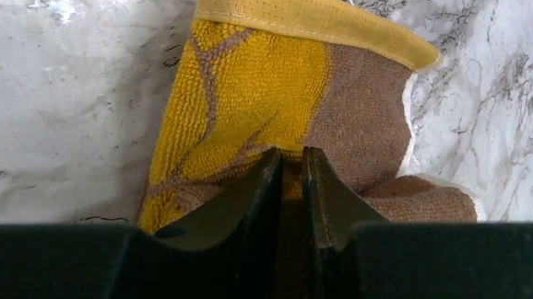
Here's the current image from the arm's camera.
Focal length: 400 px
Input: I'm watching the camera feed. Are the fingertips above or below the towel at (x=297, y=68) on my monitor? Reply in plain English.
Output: In the 2D image, the fingertips are below the towel at (x=297, y=68).
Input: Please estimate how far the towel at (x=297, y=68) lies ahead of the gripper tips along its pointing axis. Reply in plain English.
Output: The approach depth from the fingertips to the towel at (x=297, y=68) is about 0.020 meters.
